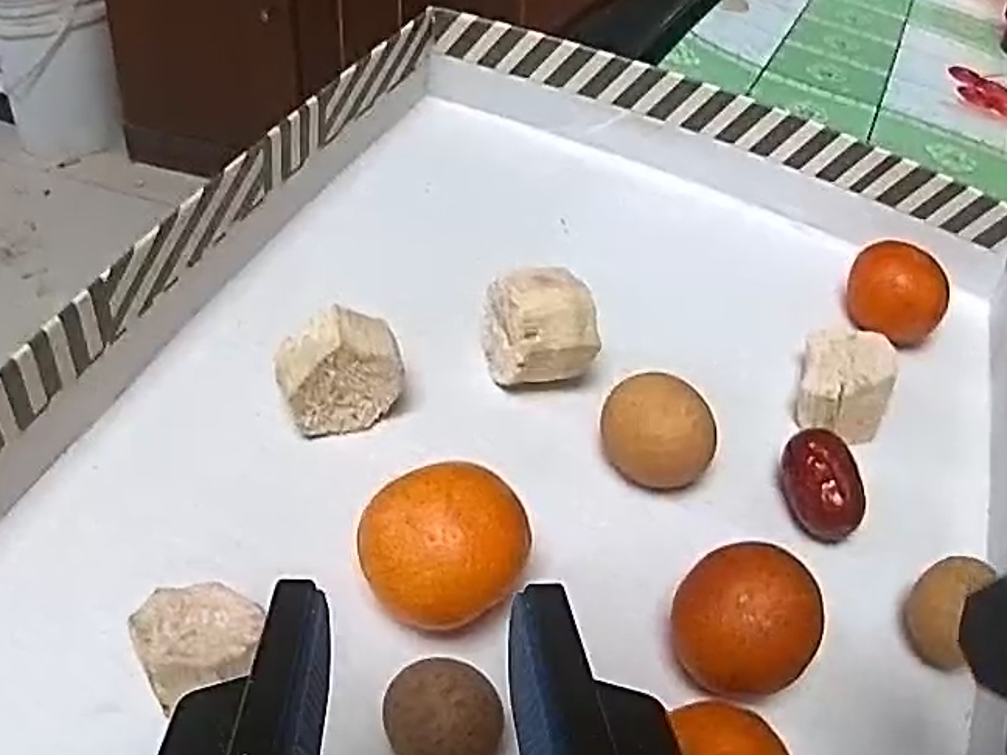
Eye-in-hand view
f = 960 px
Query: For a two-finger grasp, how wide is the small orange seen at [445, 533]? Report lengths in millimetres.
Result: My estimate is 33 millimetres.
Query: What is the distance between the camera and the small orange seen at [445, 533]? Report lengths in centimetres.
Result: About 17.8 centimetres from the camera.
